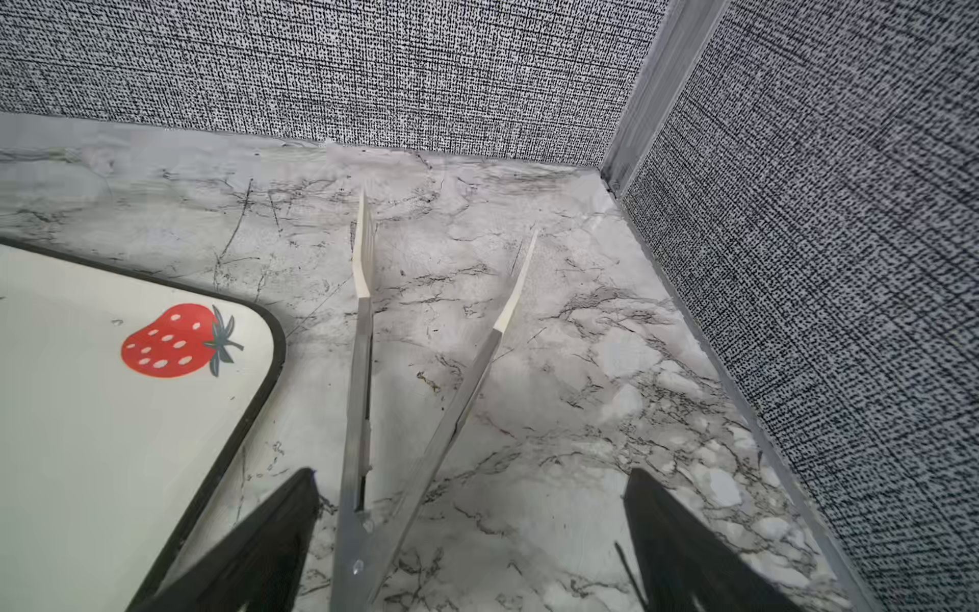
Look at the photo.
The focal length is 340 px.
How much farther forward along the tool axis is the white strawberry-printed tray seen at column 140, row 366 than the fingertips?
0.102m
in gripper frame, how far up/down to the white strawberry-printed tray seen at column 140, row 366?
0.038m down
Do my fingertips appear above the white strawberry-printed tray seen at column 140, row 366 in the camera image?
no
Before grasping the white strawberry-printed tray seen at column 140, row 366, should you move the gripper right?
no
